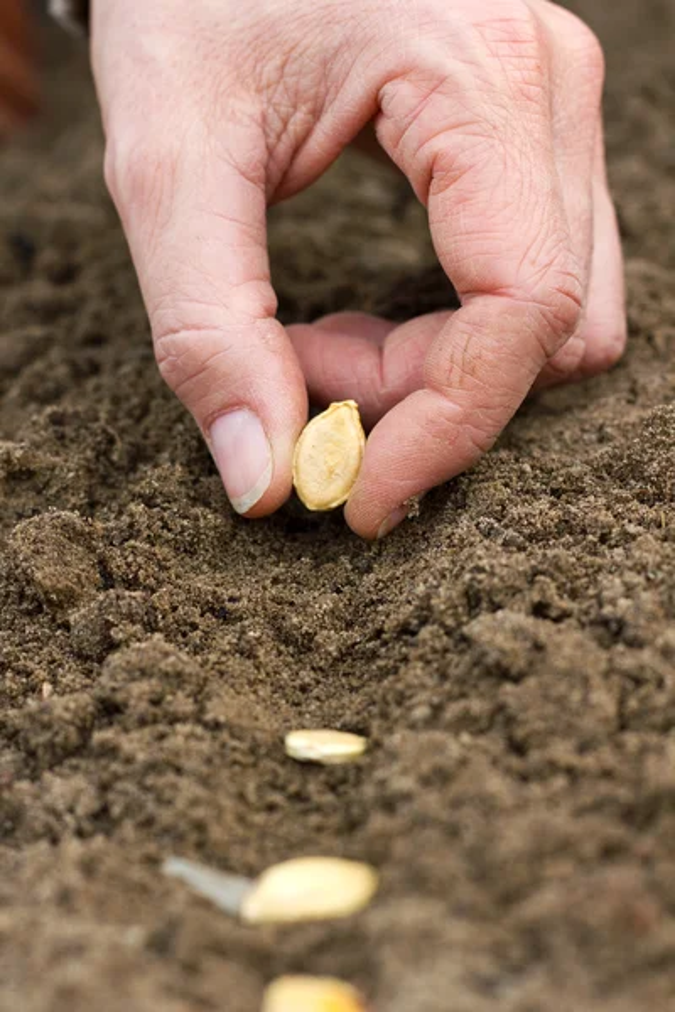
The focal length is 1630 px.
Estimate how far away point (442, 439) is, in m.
0.27
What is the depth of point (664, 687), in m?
0.22
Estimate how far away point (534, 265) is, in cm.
26.4
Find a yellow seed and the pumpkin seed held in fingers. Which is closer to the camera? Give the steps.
Yellow seed: pixel (309, 891), depth: about 20.9 cm
Pumpkin seed held in fingers: pixel (329, 456), depth: about 27.0 cm
Depths: 20.9 < 27.0
Answer: yellow seed
